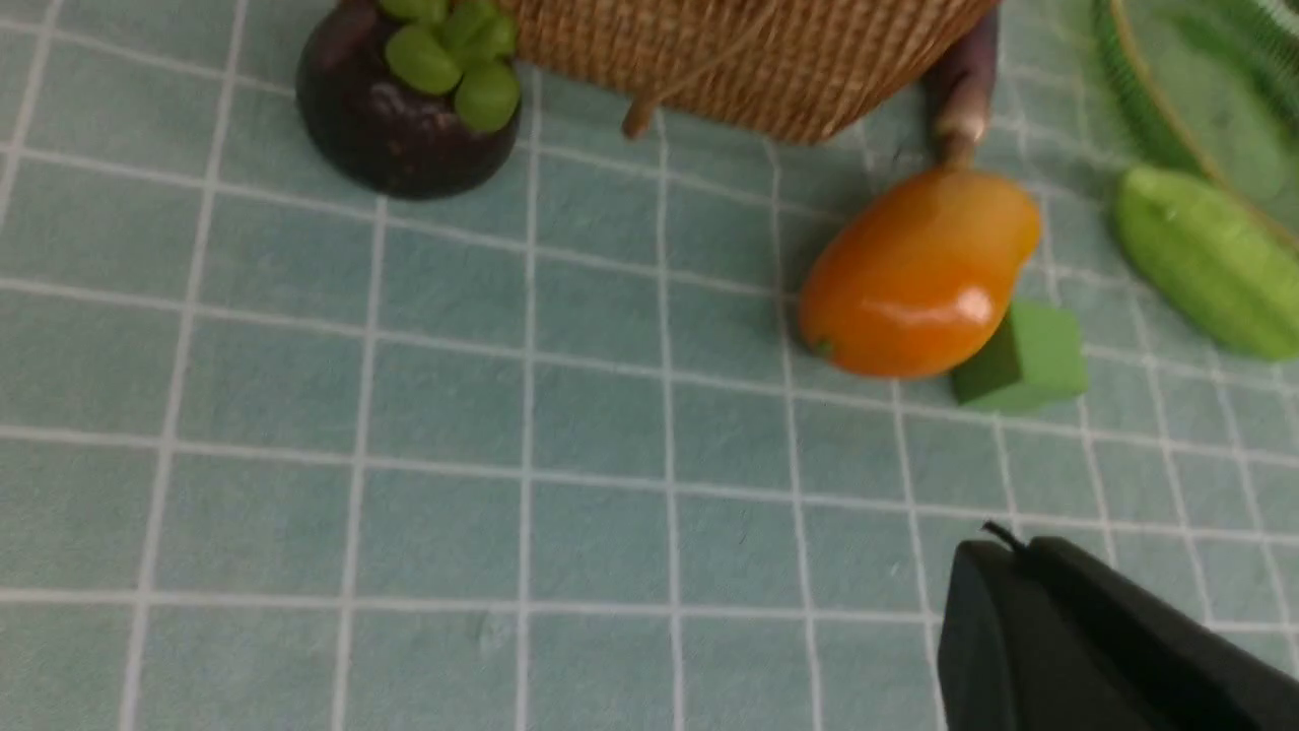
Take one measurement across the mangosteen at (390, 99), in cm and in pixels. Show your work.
Physical size ~ 7.0 cm
Edges: (297, 99), (519, 99)
Apparent size = 519 - 297 = 222 px
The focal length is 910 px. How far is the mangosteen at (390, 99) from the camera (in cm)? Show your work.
Distance from the camera = focal length * physical size / apparent size = 910 * 7.0 / 222 = 28.7 cm
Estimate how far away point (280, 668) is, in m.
0.24
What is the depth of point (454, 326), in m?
0.30
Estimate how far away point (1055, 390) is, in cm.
36.7
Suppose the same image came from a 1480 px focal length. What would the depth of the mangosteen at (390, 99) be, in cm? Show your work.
Distance from the camera = focal length * physical size / apparent size = 1480 * 7.0 / 222 = 46.7 cm
